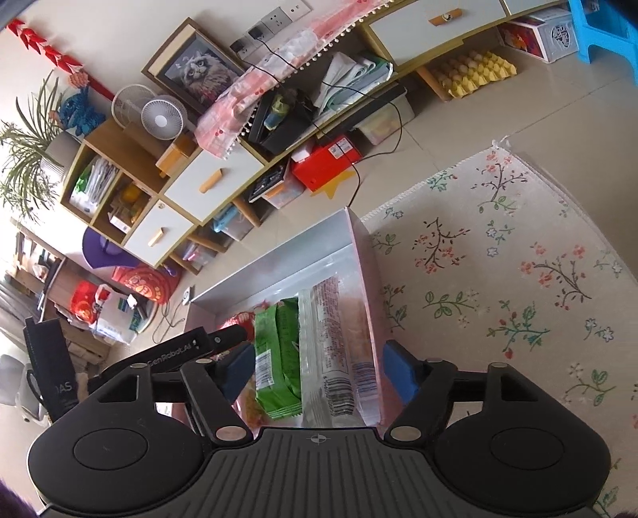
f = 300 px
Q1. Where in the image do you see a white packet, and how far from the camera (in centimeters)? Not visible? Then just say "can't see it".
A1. (339, 342), 19.7 cm

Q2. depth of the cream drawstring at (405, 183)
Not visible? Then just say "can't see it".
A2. can't see it

